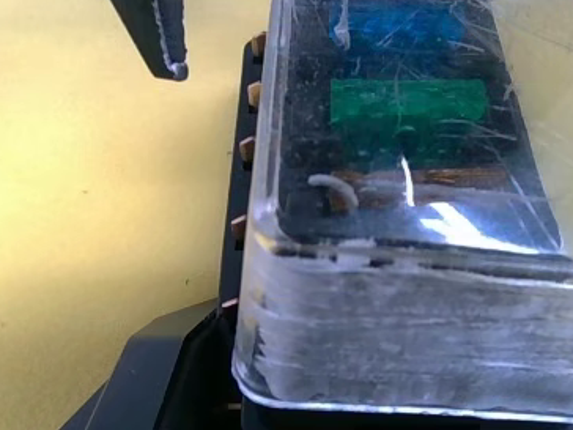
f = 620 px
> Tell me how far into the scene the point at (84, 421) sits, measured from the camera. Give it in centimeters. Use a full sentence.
From the viewpoint of this photo, the point at (84, 421) is 6.4 cm away.
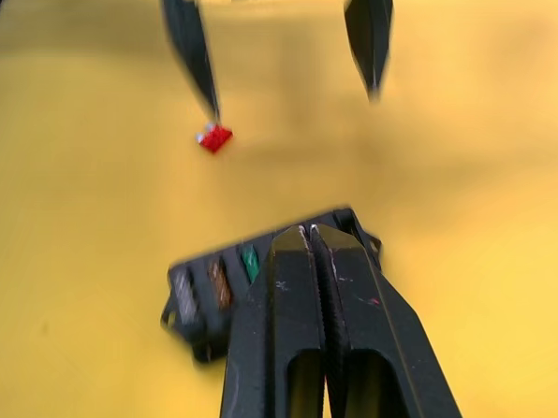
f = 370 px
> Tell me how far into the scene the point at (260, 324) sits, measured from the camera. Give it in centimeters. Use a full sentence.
From the viewpoint of this photo, the point at (260, 324) is 6.3 cm away.
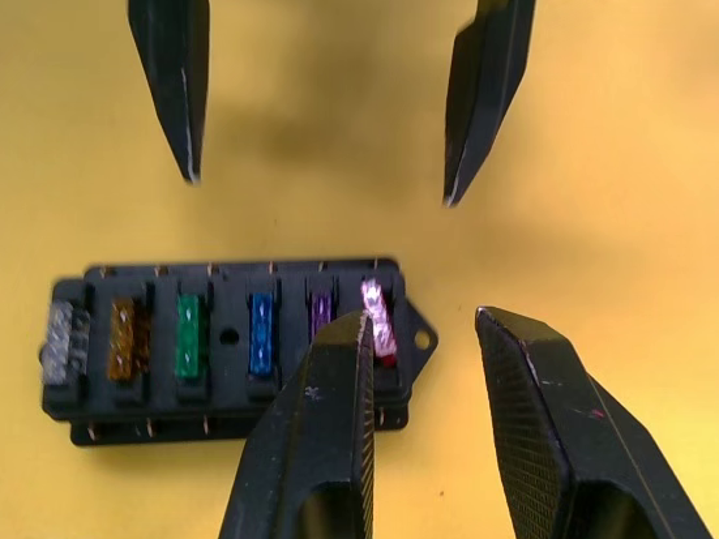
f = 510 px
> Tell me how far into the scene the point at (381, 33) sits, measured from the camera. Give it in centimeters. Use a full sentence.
From the viewpoint of this photo, the point at (381, 33) is 18.6 cm away.
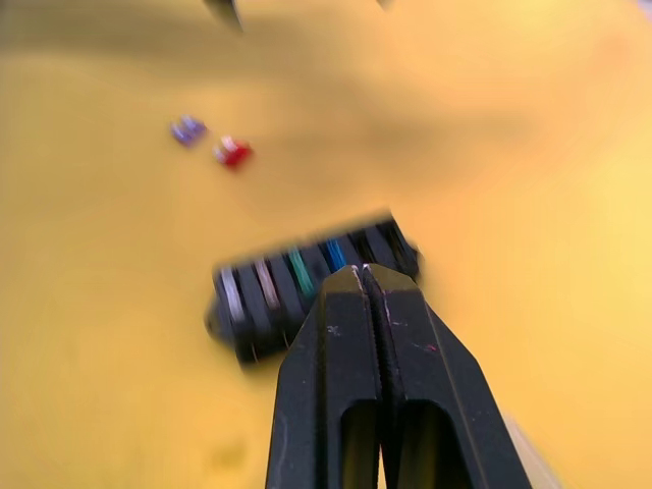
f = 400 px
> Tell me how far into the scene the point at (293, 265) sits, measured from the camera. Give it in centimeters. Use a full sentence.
From the viewpoint of this photo, the point at (293, 265) is 17.7 cm away.
